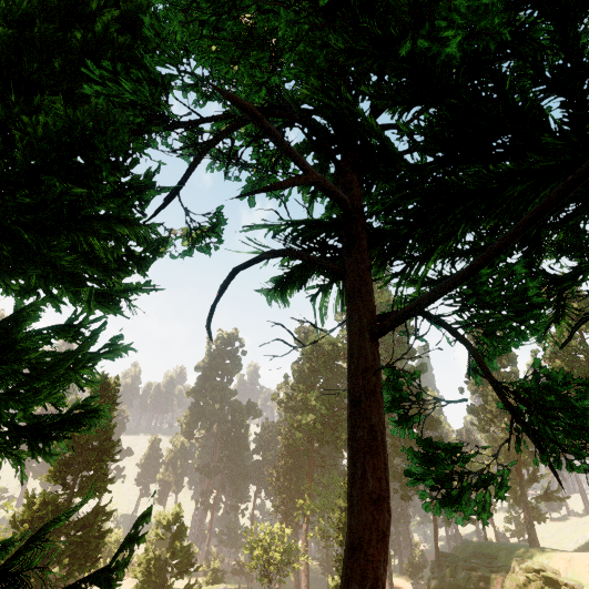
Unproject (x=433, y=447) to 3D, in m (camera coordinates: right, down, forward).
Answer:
(2.46, 2.72, 6.29)

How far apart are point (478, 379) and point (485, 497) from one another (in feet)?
8.97

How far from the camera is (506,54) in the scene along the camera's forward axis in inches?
189

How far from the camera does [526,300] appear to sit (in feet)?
17.7

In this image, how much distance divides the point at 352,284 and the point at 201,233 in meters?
3.30

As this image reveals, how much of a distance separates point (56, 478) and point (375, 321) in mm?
30250

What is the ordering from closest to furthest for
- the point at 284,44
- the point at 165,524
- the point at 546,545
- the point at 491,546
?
the point at 284,44 → the point at 165,524 → the point at 491,546 → the point at 546,545

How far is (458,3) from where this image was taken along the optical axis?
4.14m

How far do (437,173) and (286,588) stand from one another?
85380 mm

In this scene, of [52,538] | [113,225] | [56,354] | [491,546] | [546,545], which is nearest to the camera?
[113,225]

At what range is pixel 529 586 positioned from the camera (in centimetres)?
3494

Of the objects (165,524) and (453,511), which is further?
(165,524)

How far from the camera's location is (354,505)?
4713 mm

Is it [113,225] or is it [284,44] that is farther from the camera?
[284,44]

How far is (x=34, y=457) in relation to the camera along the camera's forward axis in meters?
4.71

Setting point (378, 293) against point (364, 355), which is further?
point (378, 293)

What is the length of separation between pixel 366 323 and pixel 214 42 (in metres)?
4.40

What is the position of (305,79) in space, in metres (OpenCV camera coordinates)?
(0.20, -3.79, 6.28)

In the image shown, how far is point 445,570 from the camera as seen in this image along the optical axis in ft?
151

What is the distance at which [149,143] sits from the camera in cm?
719

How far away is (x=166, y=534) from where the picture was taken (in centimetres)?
5727

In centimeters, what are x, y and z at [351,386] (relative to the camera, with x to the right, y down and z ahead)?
(88, 143, 548)

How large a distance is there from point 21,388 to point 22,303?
2456 millimetres
